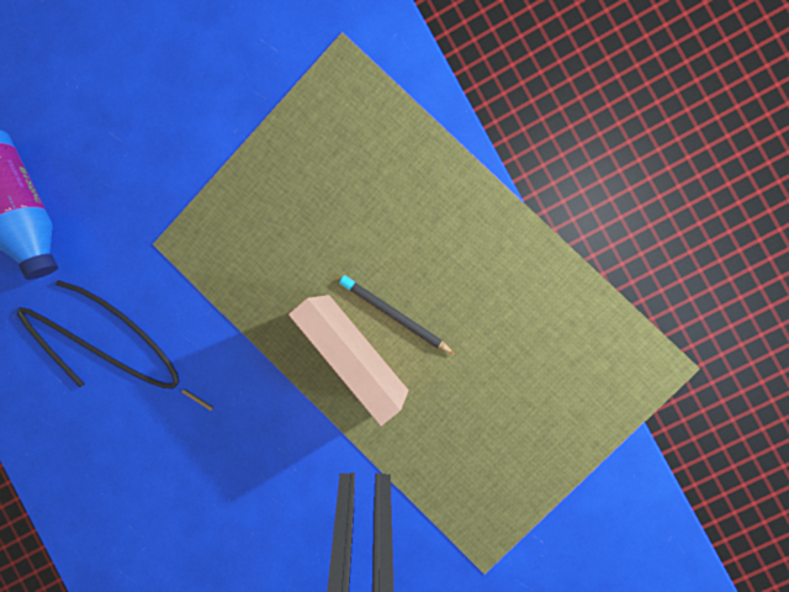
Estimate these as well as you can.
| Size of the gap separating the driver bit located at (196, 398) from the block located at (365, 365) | 138 mm |
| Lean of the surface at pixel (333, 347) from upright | 90° |
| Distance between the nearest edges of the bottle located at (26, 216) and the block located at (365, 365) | 251 mm |
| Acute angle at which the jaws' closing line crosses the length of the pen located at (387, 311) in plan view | 31° |
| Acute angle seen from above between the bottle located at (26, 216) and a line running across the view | 63° |
